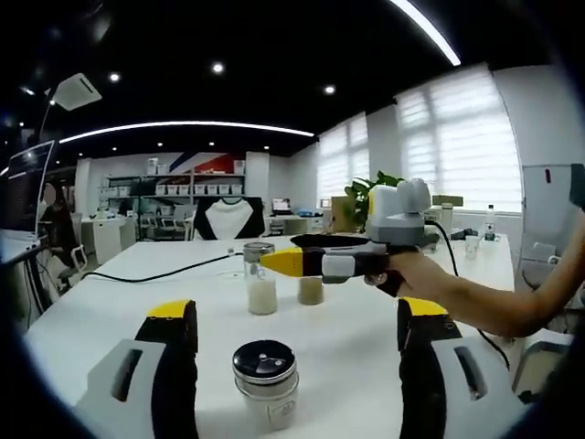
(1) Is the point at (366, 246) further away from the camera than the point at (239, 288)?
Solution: no
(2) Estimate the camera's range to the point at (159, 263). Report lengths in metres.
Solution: About 0.51 m.
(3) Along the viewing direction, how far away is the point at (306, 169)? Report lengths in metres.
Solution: It's 4.96 m away.
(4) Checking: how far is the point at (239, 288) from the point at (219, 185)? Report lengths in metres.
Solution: My estimate is 4.84 m.
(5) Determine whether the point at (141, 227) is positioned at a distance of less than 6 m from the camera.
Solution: yes
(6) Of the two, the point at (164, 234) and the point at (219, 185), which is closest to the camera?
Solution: I'd say the point at (164, 234).
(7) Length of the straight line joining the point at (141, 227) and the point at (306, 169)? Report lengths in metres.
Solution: It's about 4.47 m.
